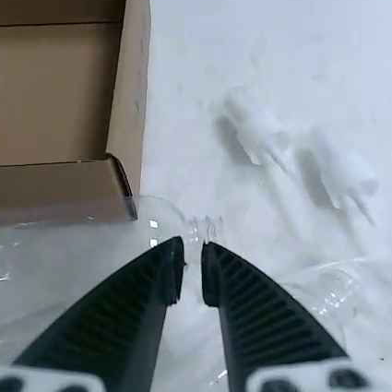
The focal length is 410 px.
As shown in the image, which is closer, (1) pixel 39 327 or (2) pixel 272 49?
(1) pixel 39 327

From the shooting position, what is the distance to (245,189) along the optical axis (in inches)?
8.84

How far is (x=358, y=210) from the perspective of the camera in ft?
0.707

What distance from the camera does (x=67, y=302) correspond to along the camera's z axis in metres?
0.194

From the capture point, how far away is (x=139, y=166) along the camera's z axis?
0.223 metres

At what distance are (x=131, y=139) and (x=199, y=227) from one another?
56mm

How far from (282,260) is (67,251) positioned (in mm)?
106

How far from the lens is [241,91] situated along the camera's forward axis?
251mm

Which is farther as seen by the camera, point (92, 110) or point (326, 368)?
point (92, 110)

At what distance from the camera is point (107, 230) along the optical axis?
211 mm

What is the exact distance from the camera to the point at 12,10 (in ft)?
0.916

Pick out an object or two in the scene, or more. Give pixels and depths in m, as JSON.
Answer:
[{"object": "uncapped bottle", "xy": [43, 242], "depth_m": 0.210}, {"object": "box", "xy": [43, 92], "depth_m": 0.261}]

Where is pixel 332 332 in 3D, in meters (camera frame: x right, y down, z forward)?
(0.061, 0.061, 0.184)

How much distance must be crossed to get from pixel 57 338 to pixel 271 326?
0.047 m

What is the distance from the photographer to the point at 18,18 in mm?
285

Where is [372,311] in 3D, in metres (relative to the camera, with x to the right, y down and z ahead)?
(0.082, 0.053, 0.191)

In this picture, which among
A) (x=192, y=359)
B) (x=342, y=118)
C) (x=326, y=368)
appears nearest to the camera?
(x=326, y=368)

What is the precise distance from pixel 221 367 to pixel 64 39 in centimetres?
23.2
